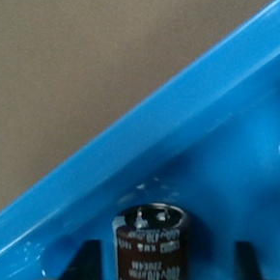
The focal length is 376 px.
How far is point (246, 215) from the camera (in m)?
0.148
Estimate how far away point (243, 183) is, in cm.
14.5
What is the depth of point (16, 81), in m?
0.156
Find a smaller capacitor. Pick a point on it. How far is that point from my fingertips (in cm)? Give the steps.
Where the fingertips would meet: at (167, 272), depth ≈ 16.4 cm
Smaller capacitor: at (154, 271), depth ≈ 13.1 cm
Forward = object depth - fingertip depth = 13.1 - 16.4 = -3.3 cm
Right of the fingertips ≈ -0.2 cm
Down from the fingertips ≈ -1.3 cm
Distance = √(forward² + right² + down²) = √((-3.3)² + (-0.2)² + (-1.3)²) = 3.6 cm
